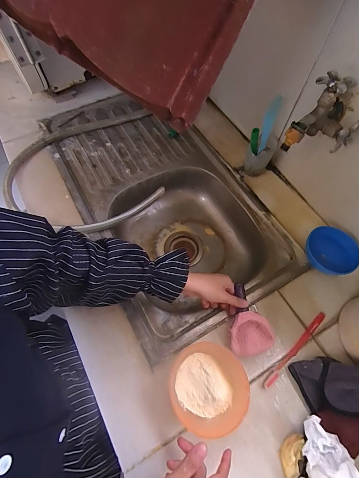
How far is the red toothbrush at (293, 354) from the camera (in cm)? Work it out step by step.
Edge pixels: (324, 314), (263, 388)
Physical span across the line of sight ≈ 17.9 cm
Span in pixels = √((324 − 263)² + (388 − 314)²) = 96 px
Focal length ≈ 260 px
Distance from the camera = focal length × physical span ÷ span in pixels = 260 × 17.9 ÷ 96 = 48.5 cm
